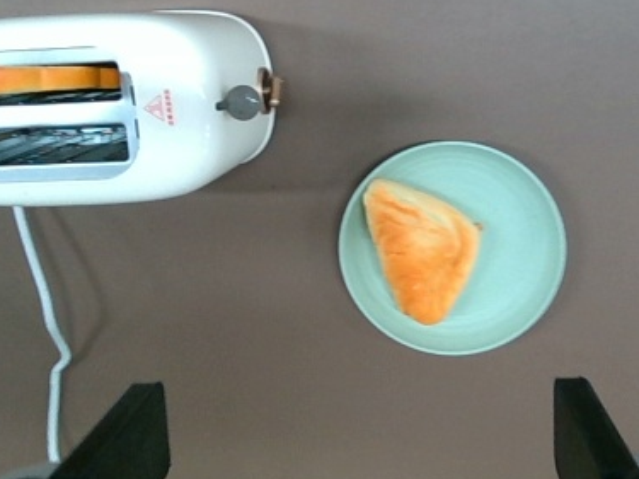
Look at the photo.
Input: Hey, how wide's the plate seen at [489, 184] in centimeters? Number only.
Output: 20.1
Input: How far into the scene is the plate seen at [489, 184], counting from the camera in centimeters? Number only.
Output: 58.4
